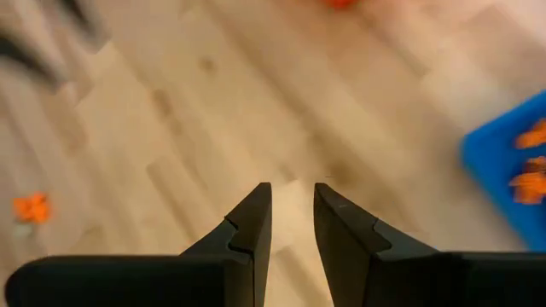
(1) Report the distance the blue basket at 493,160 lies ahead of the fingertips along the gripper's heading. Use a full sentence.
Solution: In the pointing direction, the distance still to close between the jaws and the blue basket at 493,160 is 103 mm.
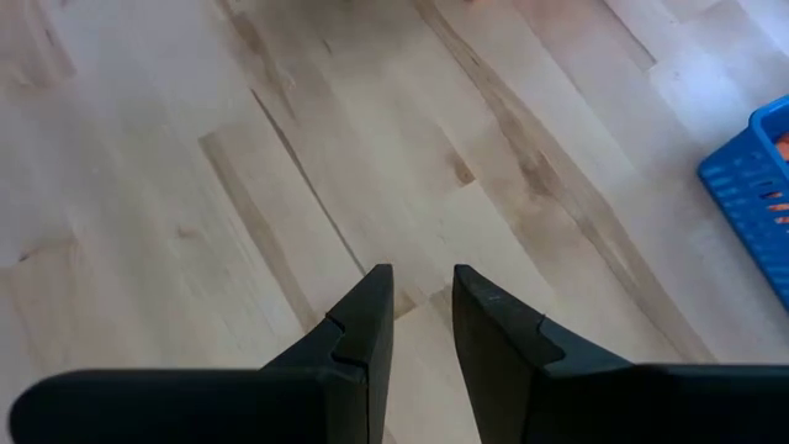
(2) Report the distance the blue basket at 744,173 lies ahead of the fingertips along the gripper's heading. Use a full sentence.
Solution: In the pointing direction, the distance still to close between the jaws and the blue basket at 744,173 is 110 mm.
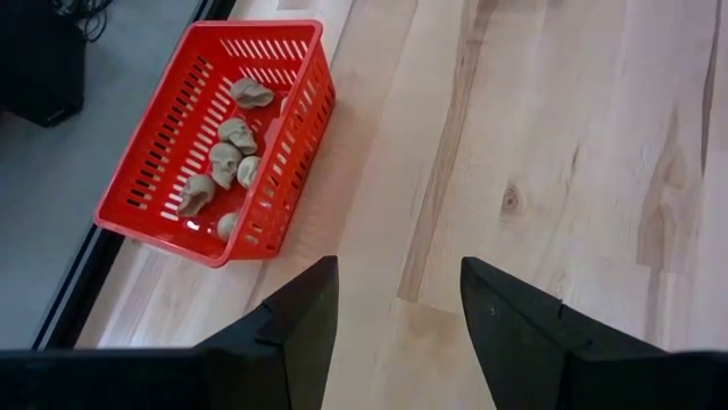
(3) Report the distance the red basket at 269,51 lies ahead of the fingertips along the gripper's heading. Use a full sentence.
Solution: In the pointing direction, the distance still to close between the jaws and the red basket at 269,51 is 176 mm.
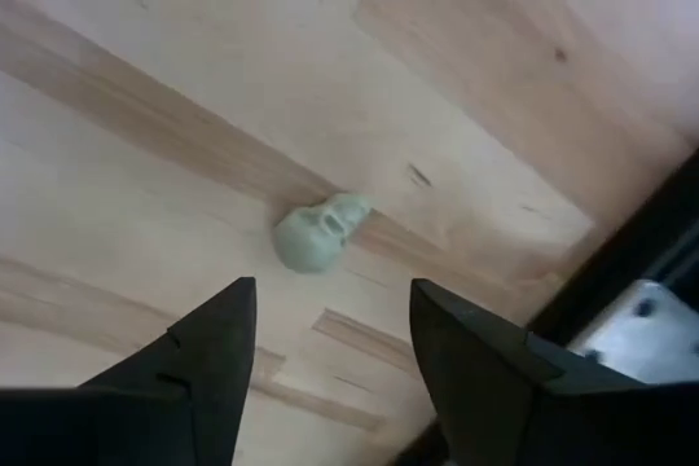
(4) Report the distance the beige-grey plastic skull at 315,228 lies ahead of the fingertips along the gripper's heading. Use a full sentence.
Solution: In the pointing direction, the distance still to close between the jaws and the beige-grey plastic skull at 315,228 is 39 mm.
